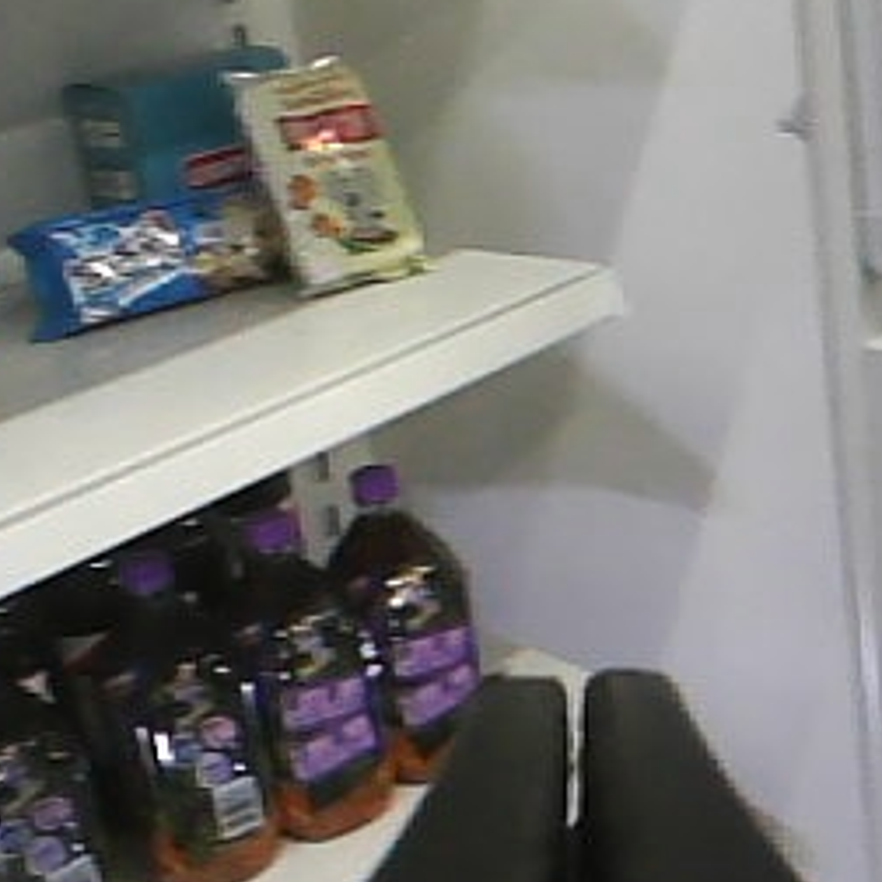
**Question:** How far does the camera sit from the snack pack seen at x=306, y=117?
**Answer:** ~1163mm

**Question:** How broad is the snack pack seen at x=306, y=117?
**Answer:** ~91mm

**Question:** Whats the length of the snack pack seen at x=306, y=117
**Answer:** ~156mm

